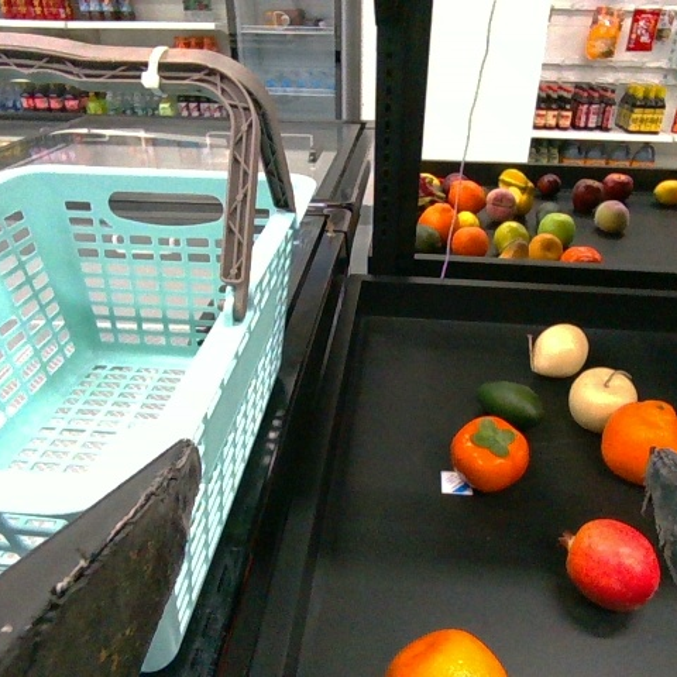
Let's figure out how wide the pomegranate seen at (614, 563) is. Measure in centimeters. approx. 7.9 cm
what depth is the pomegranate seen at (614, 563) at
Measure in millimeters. approx. 498 mm
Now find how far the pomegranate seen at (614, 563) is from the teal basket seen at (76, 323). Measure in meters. approx. 0.553 m
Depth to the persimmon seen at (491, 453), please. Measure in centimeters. approx. 62.0 cm
